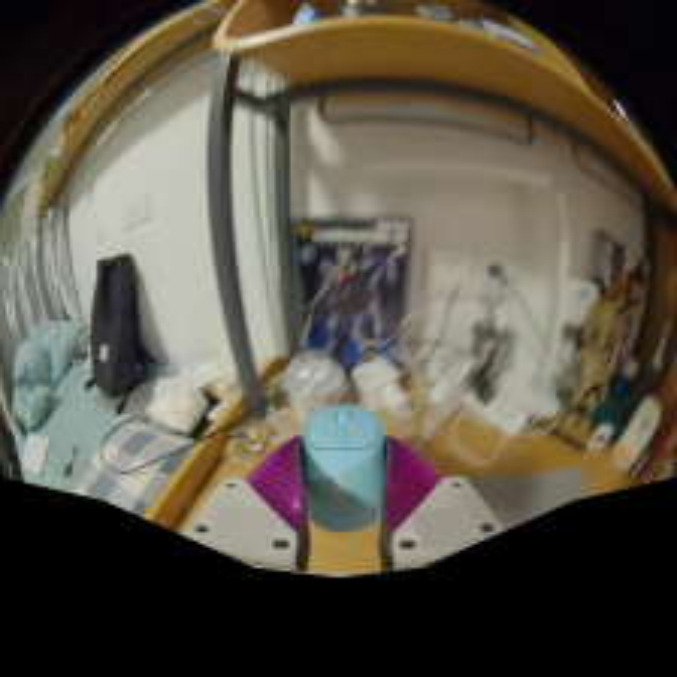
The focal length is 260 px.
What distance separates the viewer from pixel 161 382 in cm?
50.6

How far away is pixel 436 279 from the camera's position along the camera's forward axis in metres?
0.455

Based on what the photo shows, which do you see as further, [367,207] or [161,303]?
[161,303]

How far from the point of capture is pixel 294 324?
540 mm

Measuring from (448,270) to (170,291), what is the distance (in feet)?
2.420

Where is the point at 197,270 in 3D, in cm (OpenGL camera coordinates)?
(-36.9, 17.6, -60.6)

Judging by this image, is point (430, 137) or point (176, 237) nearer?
point (430, 137)

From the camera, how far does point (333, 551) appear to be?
22.9 centimetres

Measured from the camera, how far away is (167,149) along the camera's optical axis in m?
0.453

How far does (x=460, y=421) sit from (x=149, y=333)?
3.251 feet

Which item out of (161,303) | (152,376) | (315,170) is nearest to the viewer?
(315,170)

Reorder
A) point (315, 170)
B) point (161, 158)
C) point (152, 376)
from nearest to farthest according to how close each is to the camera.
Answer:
point (315, 170), point (161, 158), point (152, 376)

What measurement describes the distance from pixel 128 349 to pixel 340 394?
742 millimetres

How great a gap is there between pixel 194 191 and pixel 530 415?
87.0 centimetres

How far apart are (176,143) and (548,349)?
0.994 m

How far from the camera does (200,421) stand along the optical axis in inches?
21.94

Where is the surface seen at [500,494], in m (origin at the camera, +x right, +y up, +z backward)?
(0.223, -0.217, -0.264)

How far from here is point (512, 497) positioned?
0.830ft

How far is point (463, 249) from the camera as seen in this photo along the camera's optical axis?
1.363 ft

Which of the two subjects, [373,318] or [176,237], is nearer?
[373,318]

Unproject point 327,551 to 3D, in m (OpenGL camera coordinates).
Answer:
(-0.013, -0.247, -0.229)

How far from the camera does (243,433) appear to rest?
0.379 metres

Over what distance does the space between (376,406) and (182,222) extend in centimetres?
64.0
